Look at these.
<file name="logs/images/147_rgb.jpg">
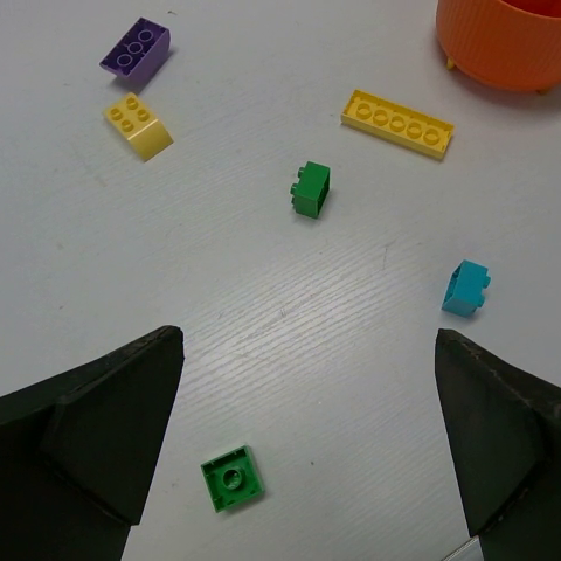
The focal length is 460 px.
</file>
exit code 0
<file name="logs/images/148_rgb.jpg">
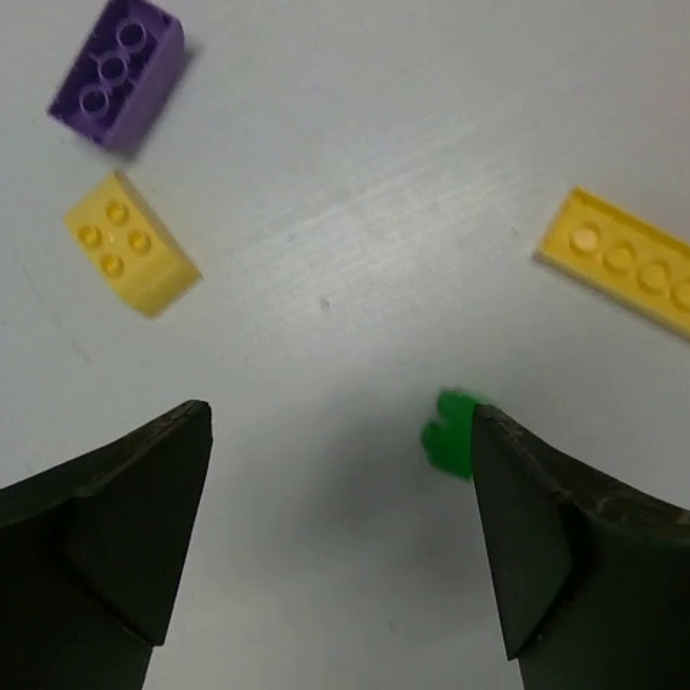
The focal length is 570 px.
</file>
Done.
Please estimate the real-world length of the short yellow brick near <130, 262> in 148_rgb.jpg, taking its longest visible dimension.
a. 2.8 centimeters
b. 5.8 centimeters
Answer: b.
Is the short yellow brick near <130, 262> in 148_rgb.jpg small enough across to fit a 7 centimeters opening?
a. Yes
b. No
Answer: a.
